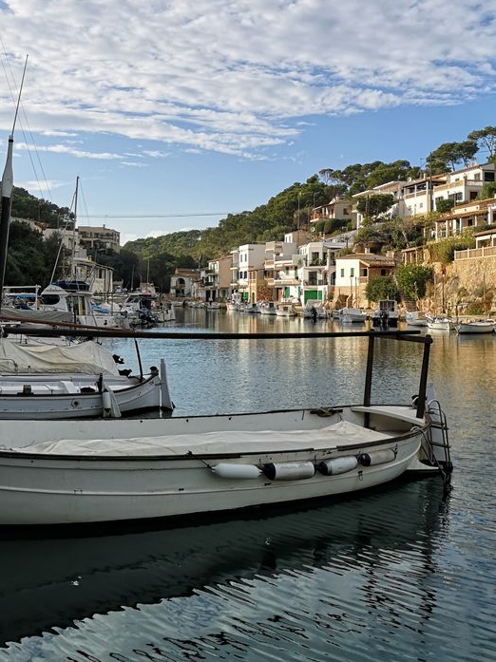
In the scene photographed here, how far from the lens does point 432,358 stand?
37504mm

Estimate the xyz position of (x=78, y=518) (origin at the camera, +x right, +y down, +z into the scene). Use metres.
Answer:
(-2.20, 2.40, 8.99)

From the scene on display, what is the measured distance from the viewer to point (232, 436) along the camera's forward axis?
11138mm

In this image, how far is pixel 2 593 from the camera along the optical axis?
25.1 feet

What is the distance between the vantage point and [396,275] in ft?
245

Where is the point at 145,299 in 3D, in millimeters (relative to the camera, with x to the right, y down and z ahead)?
(-10906, -3374, 72086)

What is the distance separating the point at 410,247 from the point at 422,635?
7573cm

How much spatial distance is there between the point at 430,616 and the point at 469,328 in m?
47.7

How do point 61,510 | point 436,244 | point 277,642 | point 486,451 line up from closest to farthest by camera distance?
point 277,642 → point 61,510 → point 486,451 → point 436,244

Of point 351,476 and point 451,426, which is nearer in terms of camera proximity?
point 351,476

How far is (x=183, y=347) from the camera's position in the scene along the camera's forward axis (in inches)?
1995

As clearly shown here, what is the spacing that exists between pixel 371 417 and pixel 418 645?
654 centimetres

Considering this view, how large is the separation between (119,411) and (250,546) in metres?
7.79

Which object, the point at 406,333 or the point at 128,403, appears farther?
the point at 128,403

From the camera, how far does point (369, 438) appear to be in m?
11.8

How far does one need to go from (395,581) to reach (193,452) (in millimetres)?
3108

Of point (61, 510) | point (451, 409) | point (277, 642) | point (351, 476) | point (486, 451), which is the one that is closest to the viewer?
point (277, 642)

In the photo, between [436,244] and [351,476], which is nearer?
[351,476]

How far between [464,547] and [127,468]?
15.6ft

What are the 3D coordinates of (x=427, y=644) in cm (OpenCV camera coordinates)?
(176, 307, 716)

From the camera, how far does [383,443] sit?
1147 centimetres

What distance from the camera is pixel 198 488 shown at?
31.1 ft

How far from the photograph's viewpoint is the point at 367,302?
77980 millimetres
